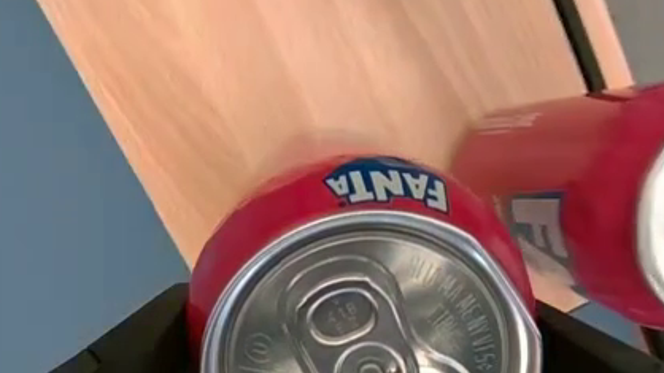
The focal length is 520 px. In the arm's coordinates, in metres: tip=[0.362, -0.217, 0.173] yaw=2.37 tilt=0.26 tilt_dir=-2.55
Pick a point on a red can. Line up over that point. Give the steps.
Red can: at (366, 335)
Going straight down, the gripper lands at: (362, 319)
Gap right in the image ≈ -0.003 m
Gap up in the image ≈ 0.005 m (measured in the arm's xy plane; from this camera angle, the point appears below the landing spot)
Image right, in the arm's axes = (cos(yaw), sin(yaw)) = (cos(2.37), sin(2.37)) = (-0.717, 0.697)
Image up, in the arm's axes = (-sin(yaw), cos(yaw)) = (-0.697, -0.717)
Move = gap right · image right + gap up · image up = -0.003 · (-0.717, 0.697) + 0.005 · (-0.697, -0.717) = (-0.001, -0.006) m
Goal = tip + move = (0.362, -0.217) + (-0.001, -0.006) = (0.361, -0.223) m
Distance to move = √((-0.001)² + (-0.006)²) = 0.006 m
Already lined up (within 0.02 m)? 0.006 < 0.02, so yes
